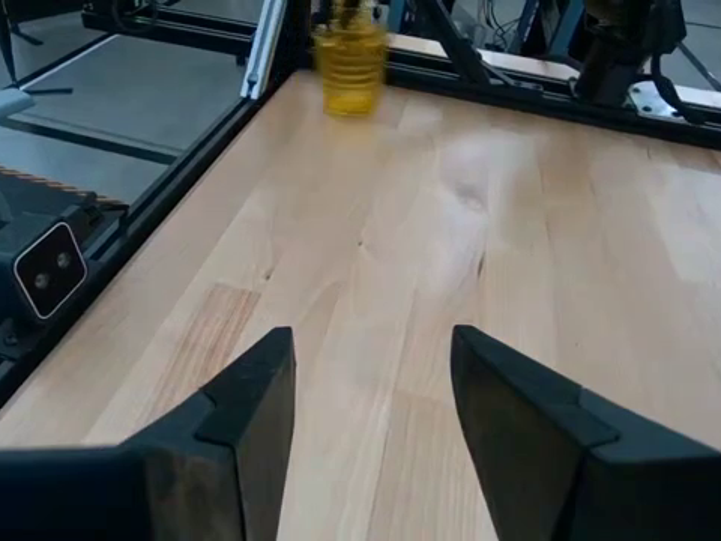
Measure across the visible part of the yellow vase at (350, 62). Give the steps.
Real size ≈ 6.9 cm
Edges: (316, 62), (385, 62)
Size in pixels = 385 − 316 = 69 px
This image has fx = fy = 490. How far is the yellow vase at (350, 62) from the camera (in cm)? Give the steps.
Depth = focal length × real size / size in pixels = 490 × 6.9 / 69 = 49.0 cm
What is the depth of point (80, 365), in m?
0.265
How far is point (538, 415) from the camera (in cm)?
7.1
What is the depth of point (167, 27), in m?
0.626
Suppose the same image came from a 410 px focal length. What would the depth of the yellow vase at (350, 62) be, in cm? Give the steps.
Depth = focal length × real size / size in pixels = 410 × 6.9 / 69 = 41.0 cm
